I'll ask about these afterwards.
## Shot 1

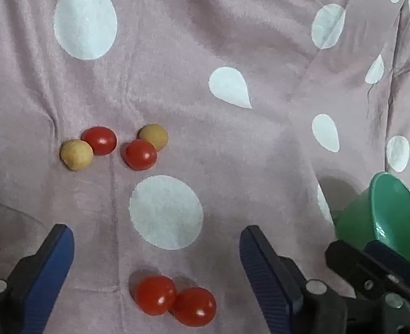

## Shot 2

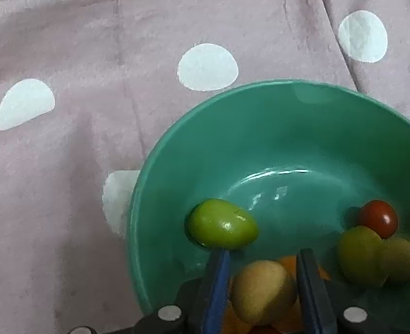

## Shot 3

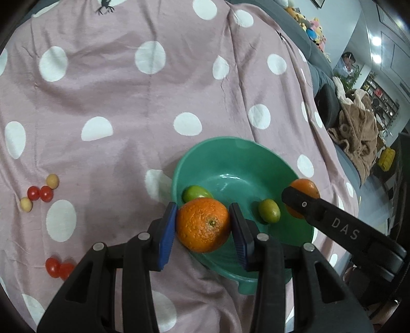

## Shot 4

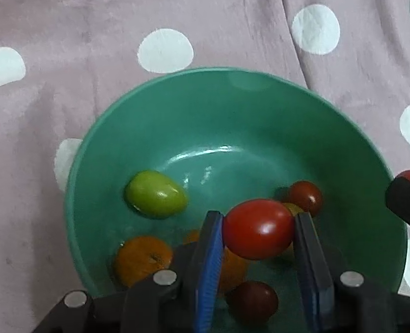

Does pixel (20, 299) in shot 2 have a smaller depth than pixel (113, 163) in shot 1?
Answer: yes
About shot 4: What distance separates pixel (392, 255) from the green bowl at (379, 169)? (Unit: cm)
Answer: 6.3 centimetres
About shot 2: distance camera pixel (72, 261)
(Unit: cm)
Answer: 19.5 centimetres
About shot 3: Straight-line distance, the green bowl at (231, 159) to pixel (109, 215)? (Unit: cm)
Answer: 21.1 centimetres
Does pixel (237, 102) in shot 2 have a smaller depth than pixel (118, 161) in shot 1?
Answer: yes
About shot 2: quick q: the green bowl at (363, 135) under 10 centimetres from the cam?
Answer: no
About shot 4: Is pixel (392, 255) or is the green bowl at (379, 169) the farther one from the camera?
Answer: the green bowl at (379, 169)
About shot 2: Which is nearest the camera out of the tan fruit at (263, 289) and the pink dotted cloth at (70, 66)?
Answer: the tan fruit
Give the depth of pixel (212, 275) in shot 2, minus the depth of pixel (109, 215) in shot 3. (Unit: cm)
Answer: -8.3 centimetres
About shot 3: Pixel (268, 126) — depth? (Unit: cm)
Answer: 38.7 centimetres
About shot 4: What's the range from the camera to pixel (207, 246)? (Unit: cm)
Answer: 9.6 centimetres
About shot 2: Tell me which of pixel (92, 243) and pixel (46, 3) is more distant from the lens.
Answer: pixel (46, 3)
